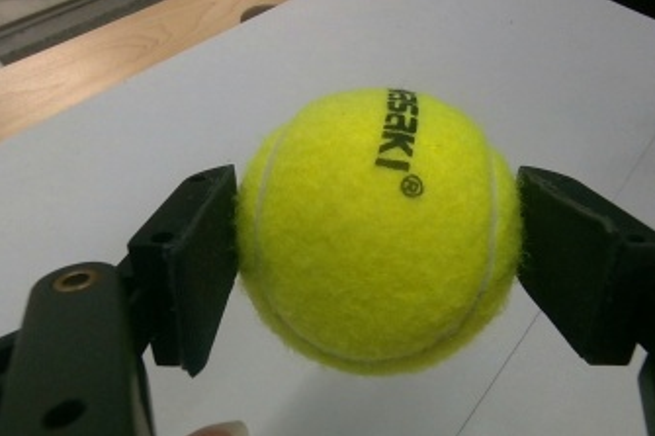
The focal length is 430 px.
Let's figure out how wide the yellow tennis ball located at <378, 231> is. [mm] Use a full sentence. From the image, the width of the yellow tennis ball located at <378, 231> is estimated at 66 mm.
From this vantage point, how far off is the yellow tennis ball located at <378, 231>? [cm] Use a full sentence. From where the picture was taken, the yellow tennis ball located at <378, 231> is about 8.6 cm away.
